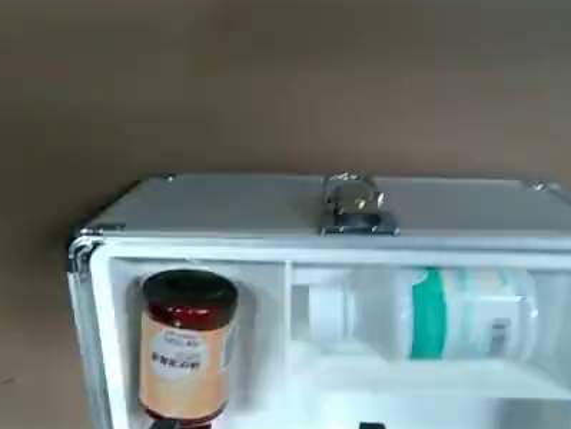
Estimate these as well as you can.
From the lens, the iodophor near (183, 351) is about 0.241 m away.
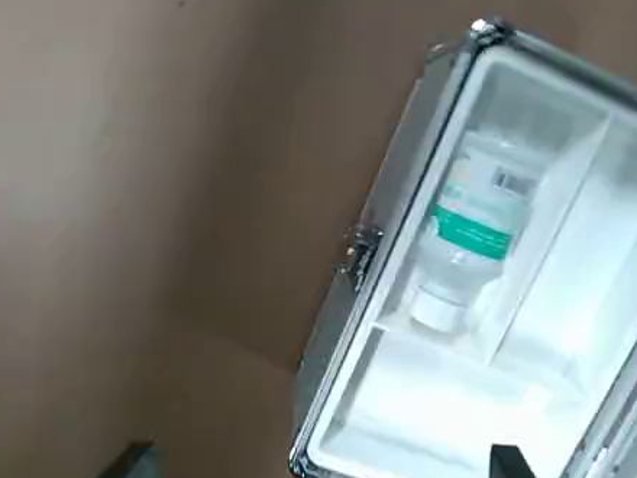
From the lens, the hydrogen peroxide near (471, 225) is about 0.262 m away.
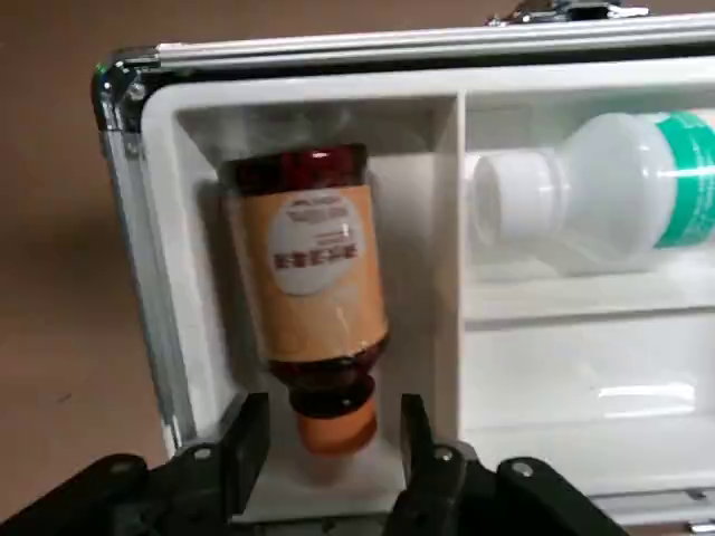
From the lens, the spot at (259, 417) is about 0.136 m away.
